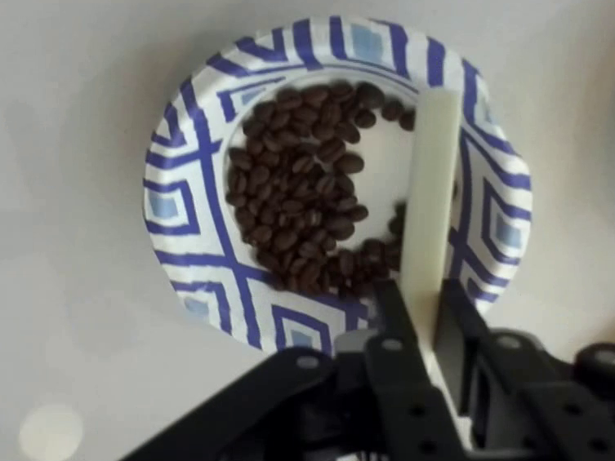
> The spot at column 150, row 318 vs the handle at column 431, row 196, which is nearer the lens?
handle at column 431, row 196
> What is the depth value of the spot at column 451, row 295 in mm? Just the number.
155
> Answer this for the image: the spot at column 131, row 437 closer to the camera than the spot at column 460, row 232?
No.
> Say the depth of the spot at column 612, row 148. In mm, please. Just the number.
239
